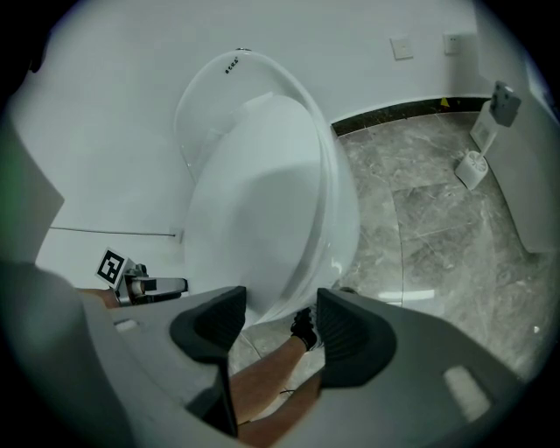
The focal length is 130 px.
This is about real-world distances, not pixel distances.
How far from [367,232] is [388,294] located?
24.9 cm

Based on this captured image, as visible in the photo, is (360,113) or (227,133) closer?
(227,133)

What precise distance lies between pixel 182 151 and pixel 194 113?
13.9cm

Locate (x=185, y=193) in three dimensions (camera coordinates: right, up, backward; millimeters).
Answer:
(-649, 200, -780)

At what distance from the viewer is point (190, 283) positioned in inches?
8.01

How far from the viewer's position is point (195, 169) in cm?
39.2

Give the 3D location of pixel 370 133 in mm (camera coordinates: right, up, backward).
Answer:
(477, 479, -546)

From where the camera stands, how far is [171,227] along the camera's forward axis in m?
0.695

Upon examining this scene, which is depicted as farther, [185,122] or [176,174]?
[176,174]

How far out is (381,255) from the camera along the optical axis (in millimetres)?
416

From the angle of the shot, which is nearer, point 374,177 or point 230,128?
point 230,128

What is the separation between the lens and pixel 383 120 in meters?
0.491

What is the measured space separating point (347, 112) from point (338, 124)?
0.086 m

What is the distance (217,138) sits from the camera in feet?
1.146

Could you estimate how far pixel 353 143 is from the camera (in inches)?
23.59

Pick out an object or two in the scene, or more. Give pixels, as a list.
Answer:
- lid (263, 227)

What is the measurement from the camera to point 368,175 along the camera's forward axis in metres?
0.517

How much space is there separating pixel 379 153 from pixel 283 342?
1.040m
